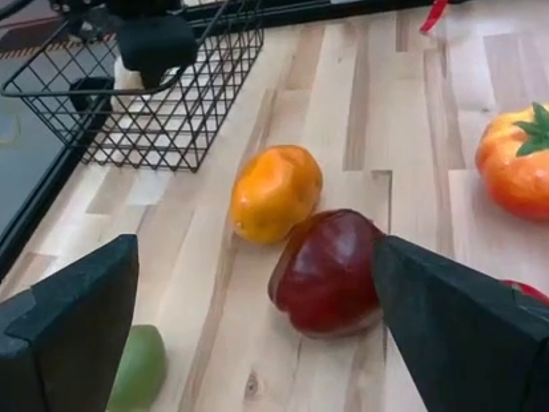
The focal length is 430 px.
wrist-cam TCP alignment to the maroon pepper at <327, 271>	right: 2.2 inches, down: 3.3 inches
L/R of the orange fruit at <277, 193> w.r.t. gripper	right
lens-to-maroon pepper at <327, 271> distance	10.1 inches
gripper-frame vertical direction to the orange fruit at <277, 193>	down
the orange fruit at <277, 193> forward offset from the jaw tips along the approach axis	8.0 inches
